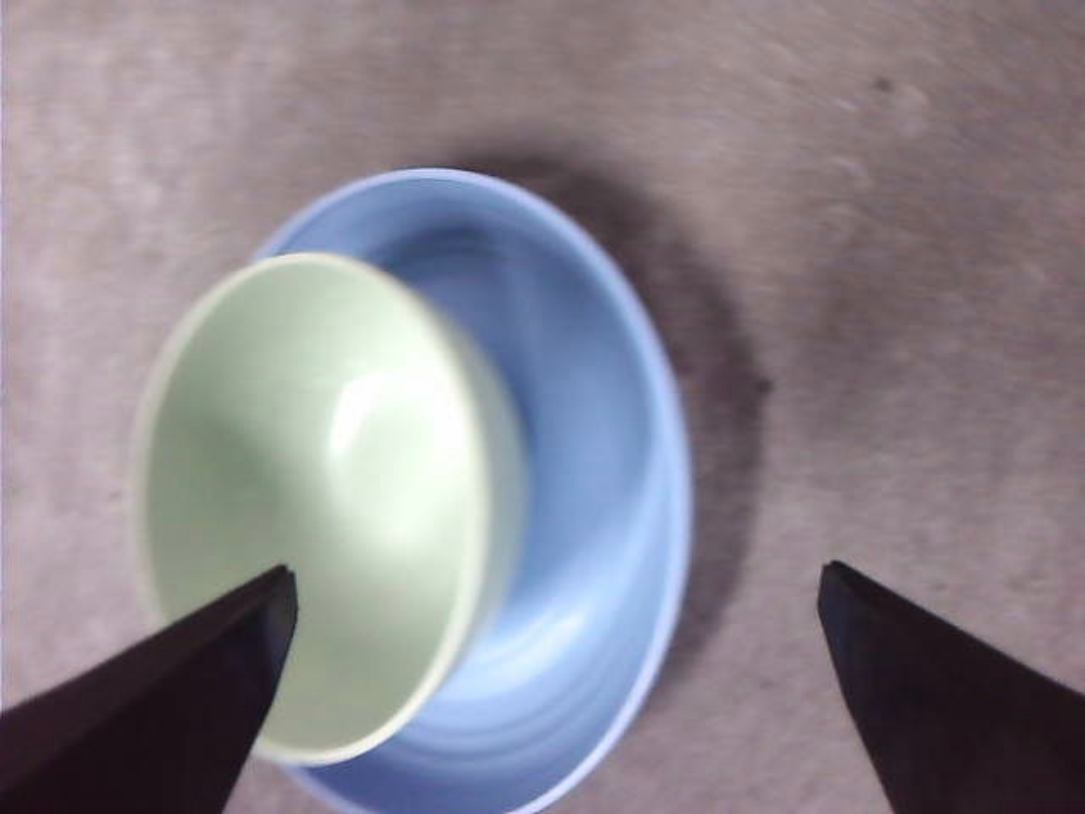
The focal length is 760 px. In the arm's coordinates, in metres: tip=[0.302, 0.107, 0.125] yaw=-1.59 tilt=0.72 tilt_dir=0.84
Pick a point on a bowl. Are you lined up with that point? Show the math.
Bowl: pixel (306, 501)
Where the gripper would land if lowered straight down: (762, 542)
Offset right in the image ≈ -0.159 m
Offset up in the image ≈ 0.006 m
Image right, in the arm's axes = (cos(yaw), sin(yaw)) = (cos(-1.59), sin(-1.59)) = (-0.019, -1.000)
Image up, in the arm's axes = (-sin(yaw), cos(yaw)) = (1.000, -0.019)
Move = offset right · image right + offset up · image up = -0.159 · (-0.019, -1.000) + 0.006 · (1.000, -0.019) = (0.009, 0.159) m
Goal = tip + move = (0.302, 0.107) + (0.009, 0.159) = (0.311, 0.266) m
Distance to move = √(0.009² + 0.159²) = 0.159 m
Lined up (within 0.02 m)? 0.159 ≥ 0.02, so no
